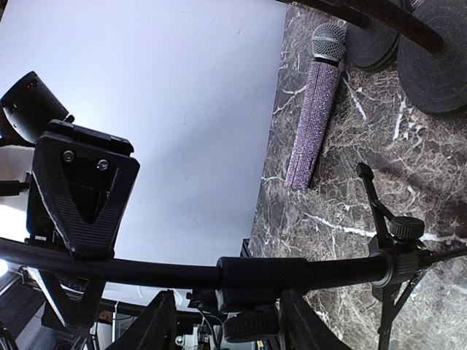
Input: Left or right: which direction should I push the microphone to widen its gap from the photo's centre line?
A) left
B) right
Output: B
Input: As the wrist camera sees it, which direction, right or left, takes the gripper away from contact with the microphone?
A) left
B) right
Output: A
